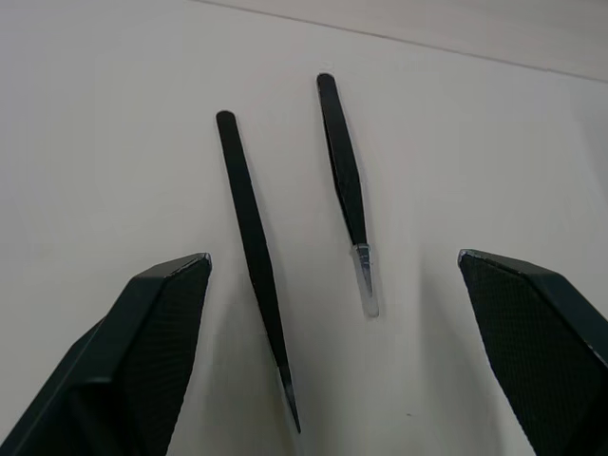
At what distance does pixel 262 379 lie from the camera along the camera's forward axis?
4.07 inches

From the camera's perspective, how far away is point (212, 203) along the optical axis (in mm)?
133

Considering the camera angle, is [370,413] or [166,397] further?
[370,413]

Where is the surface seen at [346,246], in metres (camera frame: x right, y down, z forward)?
(0.014, 0.007, 0.129)

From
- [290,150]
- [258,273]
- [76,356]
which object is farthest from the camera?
[290,150]

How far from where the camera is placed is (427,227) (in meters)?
0.137

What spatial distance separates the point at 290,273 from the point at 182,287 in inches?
1.87

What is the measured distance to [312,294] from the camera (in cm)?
11.9

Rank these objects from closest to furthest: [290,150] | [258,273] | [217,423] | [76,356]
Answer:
1. [76,356]
2. [217,423]
3. [258,273]
4. [290,150]

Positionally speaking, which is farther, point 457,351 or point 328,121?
point 328,121

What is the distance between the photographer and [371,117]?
0.545 feet

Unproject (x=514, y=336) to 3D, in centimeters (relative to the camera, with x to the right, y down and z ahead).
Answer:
(4.3, 2.3, 7.7)

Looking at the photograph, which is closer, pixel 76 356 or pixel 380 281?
pixel 76 356

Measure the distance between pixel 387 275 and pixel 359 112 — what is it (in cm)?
7.9

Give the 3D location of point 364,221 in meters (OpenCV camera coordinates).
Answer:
(0.022, -0.002, 0.135)

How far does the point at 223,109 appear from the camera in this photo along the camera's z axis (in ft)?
0.527

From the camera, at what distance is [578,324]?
0.061 meters

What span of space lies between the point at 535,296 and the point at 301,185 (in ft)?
0.295

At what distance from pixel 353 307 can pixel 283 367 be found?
28mm

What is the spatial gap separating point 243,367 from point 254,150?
3.25 inches

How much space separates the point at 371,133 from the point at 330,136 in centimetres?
1.9

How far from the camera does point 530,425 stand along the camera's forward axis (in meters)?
0.071

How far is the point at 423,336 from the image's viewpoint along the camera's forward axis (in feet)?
0.375
